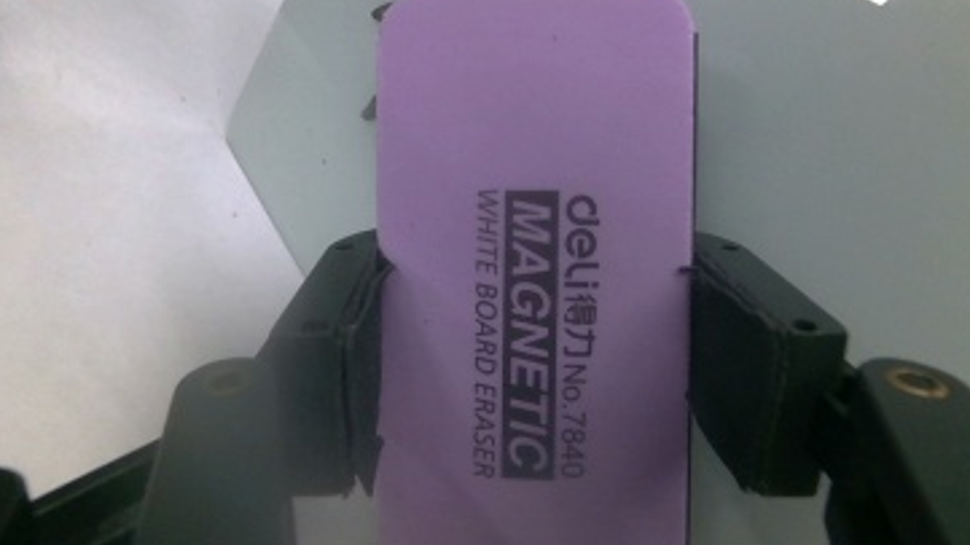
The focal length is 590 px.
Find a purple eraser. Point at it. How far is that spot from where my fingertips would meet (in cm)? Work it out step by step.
Where the fingertips would meet: pixel (523, 272), depth: about 11.2 cm
Purple eraser: pixel (538, 73), depth: about 8.1 cm
Ahead = object depth - fingertip depth = 8.1 - 11.2 = -3.1 cm
Right of the fingertips: about 0.0 cm
Down from the fingertips: about -2.9 cm
Total distance = sqrt(ahead^2 + right^2 + down^2) = sqrt((-3.1)^2 + 0.0^2 + (-2.9)^2) = 4.2 cm
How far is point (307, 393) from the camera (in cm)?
6.8
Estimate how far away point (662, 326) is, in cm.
7.8
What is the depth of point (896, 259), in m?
0.092
